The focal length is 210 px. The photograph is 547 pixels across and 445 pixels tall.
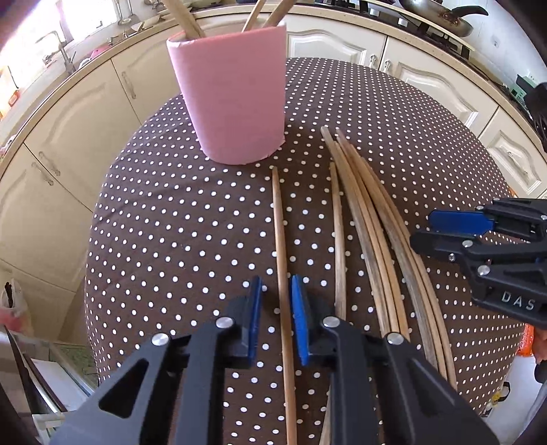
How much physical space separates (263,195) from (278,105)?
71 millimetres

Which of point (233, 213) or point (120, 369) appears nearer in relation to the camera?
point (120, 369)

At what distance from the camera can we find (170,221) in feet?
0.496

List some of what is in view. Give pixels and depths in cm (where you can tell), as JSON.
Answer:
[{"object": "brown dotted table", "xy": [170, 223], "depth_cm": 15.1}, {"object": "pink cup", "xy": [232, 96], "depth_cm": 11.3}, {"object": "frying pan", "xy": [441, 13]}]

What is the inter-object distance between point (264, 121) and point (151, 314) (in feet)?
0.530

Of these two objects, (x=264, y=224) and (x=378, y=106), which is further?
(x=378, y=106)

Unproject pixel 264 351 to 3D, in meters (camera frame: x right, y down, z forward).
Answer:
(-0.007, 0.075, 0.114)

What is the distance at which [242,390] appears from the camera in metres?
0.102

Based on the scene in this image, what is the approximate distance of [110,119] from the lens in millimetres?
555

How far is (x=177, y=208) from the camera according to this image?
0.156m

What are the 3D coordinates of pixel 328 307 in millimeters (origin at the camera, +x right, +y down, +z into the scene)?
(25, 37, 92)

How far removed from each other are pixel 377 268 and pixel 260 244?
0.083m

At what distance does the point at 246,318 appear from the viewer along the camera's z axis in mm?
81

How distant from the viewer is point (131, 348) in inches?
4.30

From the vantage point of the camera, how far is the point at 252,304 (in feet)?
0.293

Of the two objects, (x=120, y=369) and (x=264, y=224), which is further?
(x=264, y=224)

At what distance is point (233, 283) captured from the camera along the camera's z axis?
132 millimetres

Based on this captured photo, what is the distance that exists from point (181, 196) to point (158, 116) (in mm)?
152
